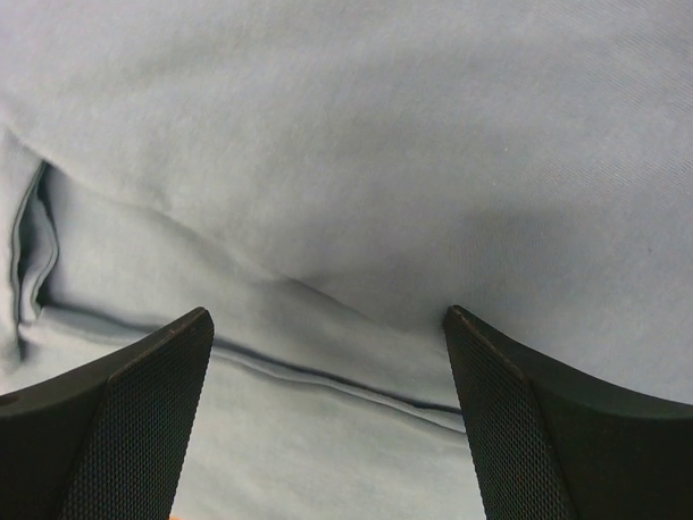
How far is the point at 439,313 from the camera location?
15.5cm

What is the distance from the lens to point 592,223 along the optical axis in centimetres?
13.1

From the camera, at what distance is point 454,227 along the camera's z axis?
14.3cm

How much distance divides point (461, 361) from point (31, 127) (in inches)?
6.99

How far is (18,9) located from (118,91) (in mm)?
42

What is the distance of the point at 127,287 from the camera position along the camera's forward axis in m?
0.19

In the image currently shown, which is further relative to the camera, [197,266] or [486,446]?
[197,266]

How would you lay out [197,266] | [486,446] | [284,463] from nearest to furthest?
[486,446] → [197,266] → [284,463]

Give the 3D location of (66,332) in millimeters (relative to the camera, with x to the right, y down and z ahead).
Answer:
(-125, 32, 196)

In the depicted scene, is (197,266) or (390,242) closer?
(390,242)

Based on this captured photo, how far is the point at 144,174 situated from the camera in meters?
0.17

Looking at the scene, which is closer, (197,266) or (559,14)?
(559,14)

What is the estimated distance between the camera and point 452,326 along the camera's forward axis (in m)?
0.14

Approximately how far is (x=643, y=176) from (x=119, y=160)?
0.18 metres

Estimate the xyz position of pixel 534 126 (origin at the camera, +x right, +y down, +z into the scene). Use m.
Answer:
(0.054, -0.038, 0.127)

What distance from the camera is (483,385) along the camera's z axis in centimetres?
11.3

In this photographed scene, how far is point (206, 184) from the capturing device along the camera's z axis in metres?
0.16

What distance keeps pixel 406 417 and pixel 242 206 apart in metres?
0.10

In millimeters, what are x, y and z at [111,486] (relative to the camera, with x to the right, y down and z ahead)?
(-47, 45, 87)

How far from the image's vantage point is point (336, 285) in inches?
6.39

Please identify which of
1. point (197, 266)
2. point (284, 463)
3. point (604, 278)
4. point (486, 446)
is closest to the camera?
point (486, 446)

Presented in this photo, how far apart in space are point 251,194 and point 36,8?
9.7cm

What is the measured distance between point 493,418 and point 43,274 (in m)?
0.20
